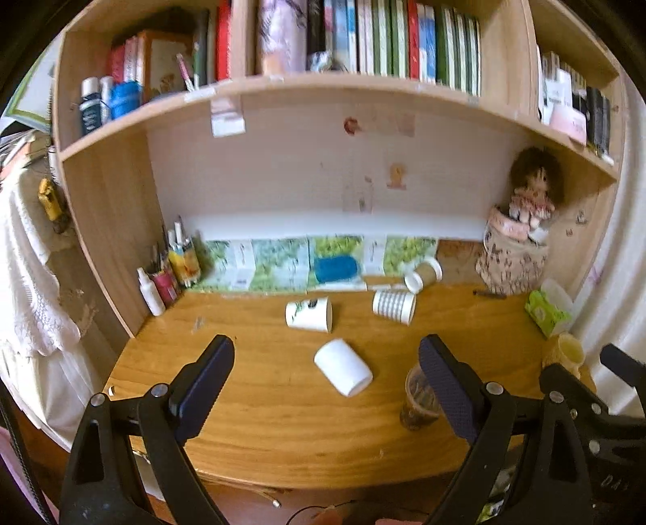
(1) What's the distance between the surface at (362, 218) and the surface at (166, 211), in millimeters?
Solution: About 543 millimetres
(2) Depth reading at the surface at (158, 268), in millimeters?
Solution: About 517 millimetres
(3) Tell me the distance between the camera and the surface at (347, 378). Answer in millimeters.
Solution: About 362 millimetres
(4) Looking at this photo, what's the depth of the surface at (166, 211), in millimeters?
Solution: About 586 millimetres
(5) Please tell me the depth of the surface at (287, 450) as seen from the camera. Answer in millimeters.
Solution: About 298 millimetres
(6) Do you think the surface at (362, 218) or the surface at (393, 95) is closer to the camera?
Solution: The surface at (393, 95)
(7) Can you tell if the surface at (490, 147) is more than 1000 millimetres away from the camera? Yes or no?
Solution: No
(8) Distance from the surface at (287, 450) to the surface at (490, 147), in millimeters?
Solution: About 790 millimetres
